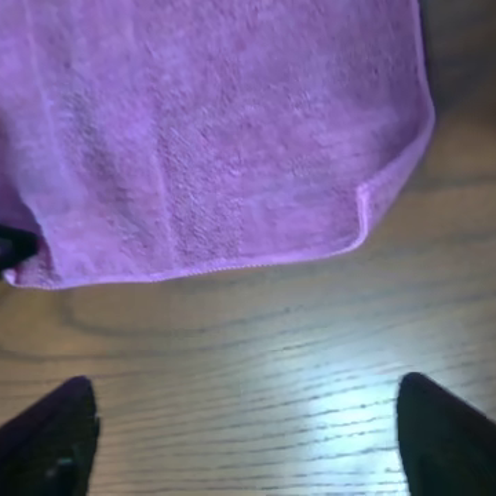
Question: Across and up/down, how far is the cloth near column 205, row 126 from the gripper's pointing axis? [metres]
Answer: Move the gripper 0.020 m to the left and 0.029 m up.

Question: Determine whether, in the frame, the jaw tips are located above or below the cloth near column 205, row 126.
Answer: In the frame, the jaw tips are below the cloth near column 205, row 126.

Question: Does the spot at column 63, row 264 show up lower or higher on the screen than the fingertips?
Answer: In the frame, the spot at column 63, row 264 appears higher than the fingertips.

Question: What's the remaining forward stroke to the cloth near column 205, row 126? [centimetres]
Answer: Close to 17.8 cm.

